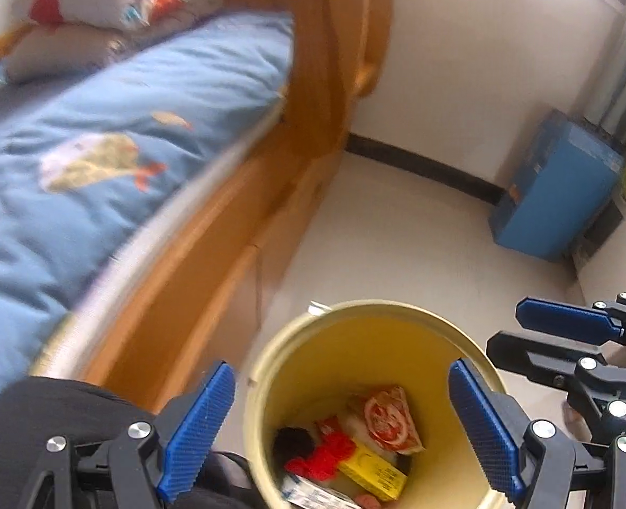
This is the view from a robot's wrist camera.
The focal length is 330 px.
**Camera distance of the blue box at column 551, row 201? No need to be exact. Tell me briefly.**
Roughly 29 inches.

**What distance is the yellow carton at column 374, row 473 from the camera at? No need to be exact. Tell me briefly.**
Roughly 16 inches.

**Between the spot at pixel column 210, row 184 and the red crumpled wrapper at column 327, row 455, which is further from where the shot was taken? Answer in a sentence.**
The red crumpled wrapper at column 327, row 455 is further away.

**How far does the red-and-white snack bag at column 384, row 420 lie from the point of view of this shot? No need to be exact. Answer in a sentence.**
The red-and-white snack bag at column 384, row 420 sits about 18 inches away.

